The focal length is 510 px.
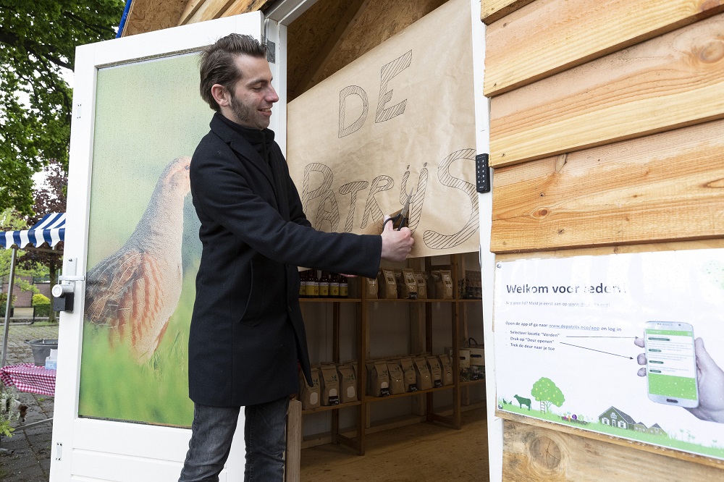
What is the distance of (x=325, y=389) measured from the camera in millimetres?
3828

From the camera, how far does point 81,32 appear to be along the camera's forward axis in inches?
324

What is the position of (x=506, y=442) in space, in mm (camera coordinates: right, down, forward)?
(349, 488, 1241)

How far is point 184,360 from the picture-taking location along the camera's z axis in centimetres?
214

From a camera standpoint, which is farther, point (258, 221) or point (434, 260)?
point (434, 260)

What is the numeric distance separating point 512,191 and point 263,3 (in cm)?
154

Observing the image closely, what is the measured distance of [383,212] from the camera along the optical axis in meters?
1.76

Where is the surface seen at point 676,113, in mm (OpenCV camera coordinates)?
(595, -242, 971)

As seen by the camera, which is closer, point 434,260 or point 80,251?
point 80,251

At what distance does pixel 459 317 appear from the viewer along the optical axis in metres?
5.01

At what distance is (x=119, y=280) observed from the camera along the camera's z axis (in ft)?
7.49

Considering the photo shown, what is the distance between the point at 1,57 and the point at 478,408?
8.67 m

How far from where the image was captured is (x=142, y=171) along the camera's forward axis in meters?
2.33

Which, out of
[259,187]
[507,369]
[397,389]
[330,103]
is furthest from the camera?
[397,389]

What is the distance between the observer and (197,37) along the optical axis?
2.28 m

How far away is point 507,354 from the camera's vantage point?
1.24 m

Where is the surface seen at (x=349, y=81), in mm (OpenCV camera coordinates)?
(-50, -635, 2041)

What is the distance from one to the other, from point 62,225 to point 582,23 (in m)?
5.47

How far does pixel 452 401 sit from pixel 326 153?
3.73m

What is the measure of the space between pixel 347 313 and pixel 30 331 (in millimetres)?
13474

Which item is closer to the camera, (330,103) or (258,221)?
(258,221)

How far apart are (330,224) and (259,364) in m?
0.70

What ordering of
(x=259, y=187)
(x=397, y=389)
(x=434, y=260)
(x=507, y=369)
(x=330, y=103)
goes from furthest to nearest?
(x=434, y=260)
(x=397, y=389)
(x=330, y=103)
(x=259, y=187)
(x=507, y=369)
